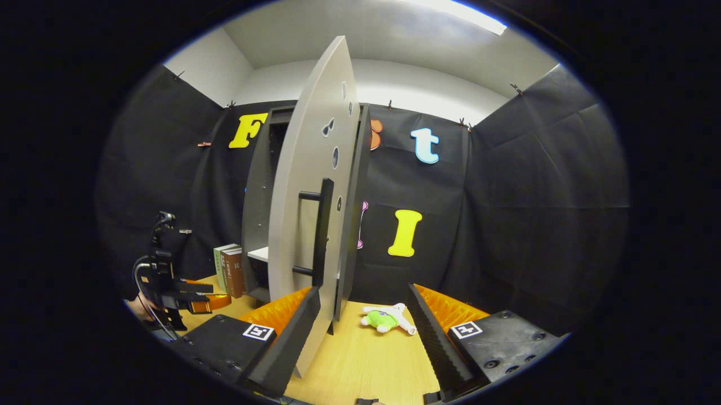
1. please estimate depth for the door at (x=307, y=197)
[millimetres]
Roughly 172 millimetres.
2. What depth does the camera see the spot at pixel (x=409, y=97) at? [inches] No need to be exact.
I'd say 43 inches.
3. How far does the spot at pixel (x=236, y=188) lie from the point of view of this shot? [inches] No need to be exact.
37 inches or so.
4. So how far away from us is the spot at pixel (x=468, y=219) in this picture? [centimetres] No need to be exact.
Somewhere near 83 centimetres.
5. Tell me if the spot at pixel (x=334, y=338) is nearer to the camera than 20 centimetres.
No
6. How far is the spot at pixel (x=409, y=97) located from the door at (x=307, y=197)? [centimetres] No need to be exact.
Roughly 135 centimetres.
